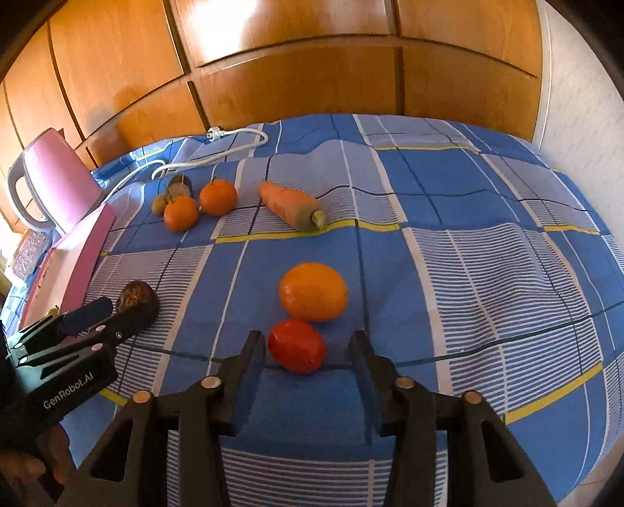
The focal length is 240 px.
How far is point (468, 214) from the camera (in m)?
0.178
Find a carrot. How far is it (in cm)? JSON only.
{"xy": [297, 208], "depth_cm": 17.9}
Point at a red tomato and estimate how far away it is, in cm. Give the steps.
Location: (295, 345)
Opposite edges: (275, 325), (318, 368)
Apparent size = √((318 − 275)² + (368 − 325)²) = 61 px
True size ≈ 3.0 cm
Depth = focal length × true size / apparent size = 240 × 3.0 / 61 = 11.8 cm
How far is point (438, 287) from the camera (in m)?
0.139
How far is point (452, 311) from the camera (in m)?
0.126
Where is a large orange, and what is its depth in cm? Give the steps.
Location: (312, 291)
Opposite edges: (279, 292), (348, 292)
Apparent size = 348 − 279 = 69 px
True size ≈ 3.9 cm
Depth = focal length × true size / apparent size = 240 × 3.9 / 69 = 13.6 cm
